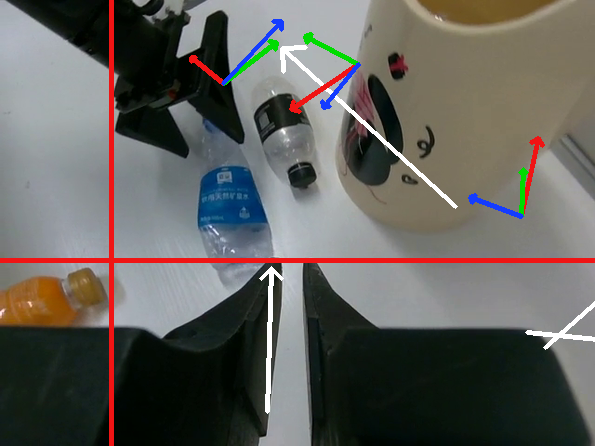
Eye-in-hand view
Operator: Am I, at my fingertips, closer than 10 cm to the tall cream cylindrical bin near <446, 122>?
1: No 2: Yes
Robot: 1
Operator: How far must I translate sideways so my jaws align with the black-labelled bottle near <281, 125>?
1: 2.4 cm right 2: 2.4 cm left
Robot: 2
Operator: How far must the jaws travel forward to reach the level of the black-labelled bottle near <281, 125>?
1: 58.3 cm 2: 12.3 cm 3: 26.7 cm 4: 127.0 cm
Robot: 3
